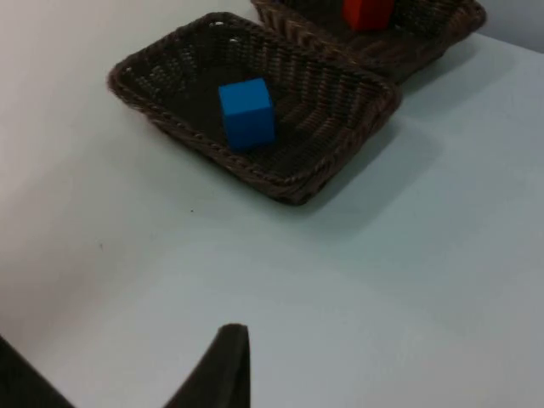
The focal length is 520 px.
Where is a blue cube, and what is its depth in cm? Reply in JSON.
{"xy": [247, 113], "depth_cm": 52.9}
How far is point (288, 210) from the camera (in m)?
0.520
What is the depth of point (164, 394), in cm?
40.2
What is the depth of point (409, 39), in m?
0.685
